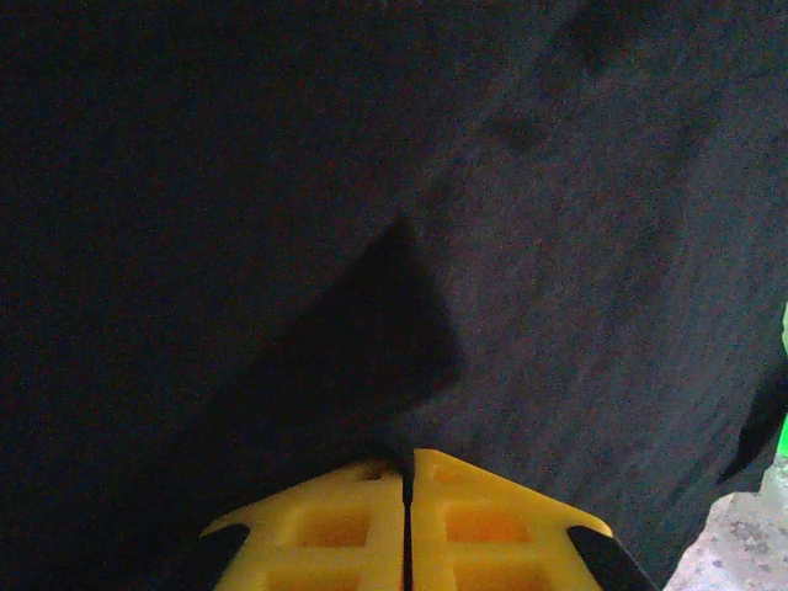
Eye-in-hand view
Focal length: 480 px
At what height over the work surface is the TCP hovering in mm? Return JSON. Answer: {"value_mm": 20}
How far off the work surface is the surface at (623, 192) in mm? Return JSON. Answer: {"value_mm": 0}
